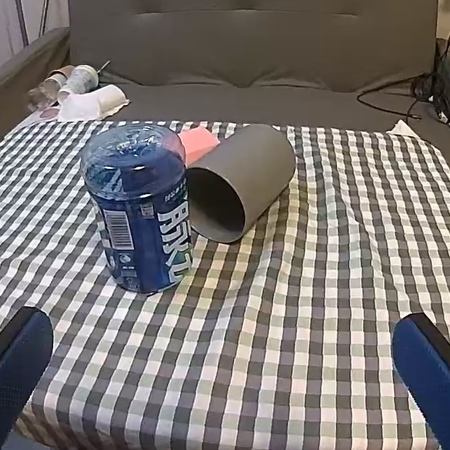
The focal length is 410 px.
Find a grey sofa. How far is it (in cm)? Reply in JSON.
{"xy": [252, 40], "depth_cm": 114.0}
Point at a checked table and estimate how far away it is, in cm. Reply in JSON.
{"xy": [292, 333], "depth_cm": 26.4}
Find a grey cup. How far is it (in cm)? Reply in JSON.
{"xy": [240, 183], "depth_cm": 30.9}
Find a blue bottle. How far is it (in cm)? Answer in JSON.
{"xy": [140, 207], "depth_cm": 25.2}
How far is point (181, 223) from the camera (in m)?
0.281
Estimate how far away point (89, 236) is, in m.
0.353
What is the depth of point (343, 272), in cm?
31.0
